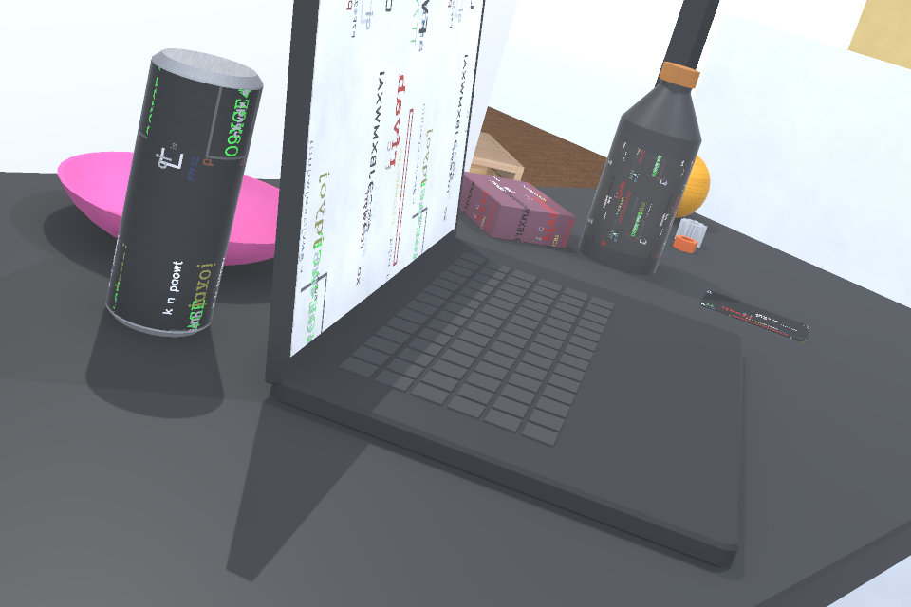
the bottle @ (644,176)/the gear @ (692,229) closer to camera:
The bottle.
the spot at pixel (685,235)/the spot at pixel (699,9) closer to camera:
The spot at pixel (685,235).
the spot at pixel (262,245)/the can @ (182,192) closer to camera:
The can @ (182,192).
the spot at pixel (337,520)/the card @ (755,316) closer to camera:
The spot at pixel (337,520).
